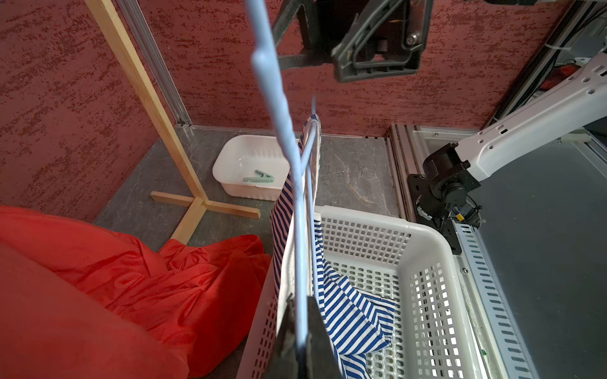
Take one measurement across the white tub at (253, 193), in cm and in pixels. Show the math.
Physical size ≈ 17.2 cm
Opposite edges: (247, 198), (254, 134)
Size in the image = √((254 − 247)² + (198 − 134)²) = 64 px
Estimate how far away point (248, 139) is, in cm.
57.6
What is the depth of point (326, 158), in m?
0.614
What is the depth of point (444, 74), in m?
0.575
